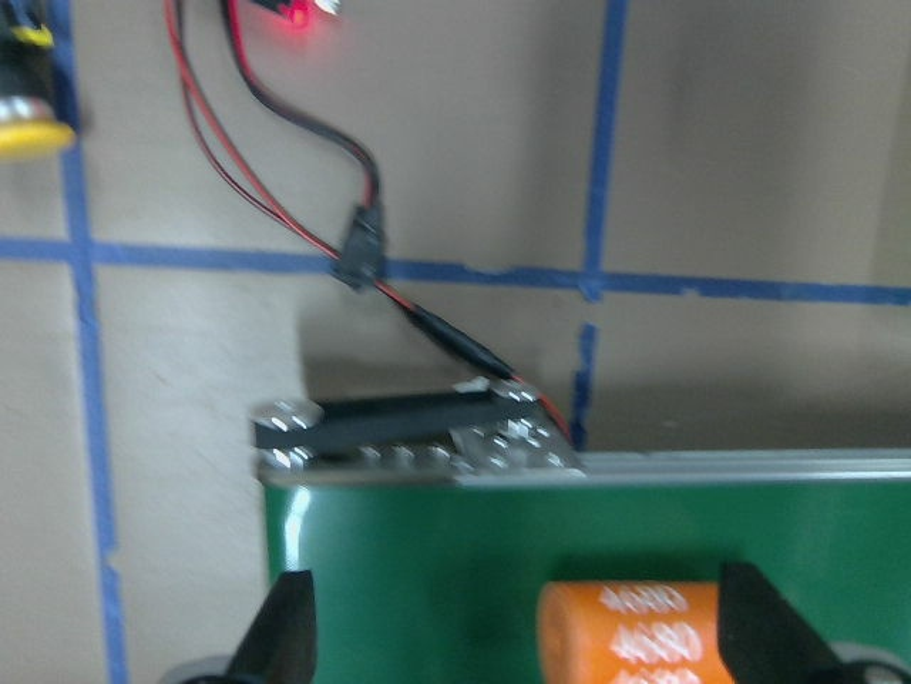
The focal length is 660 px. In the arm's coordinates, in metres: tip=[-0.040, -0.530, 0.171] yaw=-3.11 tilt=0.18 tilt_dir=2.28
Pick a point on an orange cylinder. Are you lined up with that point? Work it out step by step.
Orange cylinder: at (605, 633)
Spot straight below the gripper: (444, 374)
Error right in the image ~ 0.055 m
Error up in the image ~ -0.080 m
Image right, in the arm's axes = (cos(yaw), sin(yaw)) = (cos(-3.11), sin(-3.11)) = (-1.000, -0.032)
Image up, in the arm's axes = (-sin(yaw), cos(yaw)) = (0.032, -1.000)
Move = error right * image right + error up * image up = 0.055 * (-1.000, -0.032) + (-0.080) * (0.032, -1.000) = (-0.058, 0.078) m
Target = tip + move = (-0.040, -0.530) + (-0.058, 0.078) = (-0.098, -0.452) m
Length of the move = sqrt((-0.058)**2 + 0.078**2) = 0.097 m
Lined up (within 0.02 m)? 0.097 >= 0.02, so no
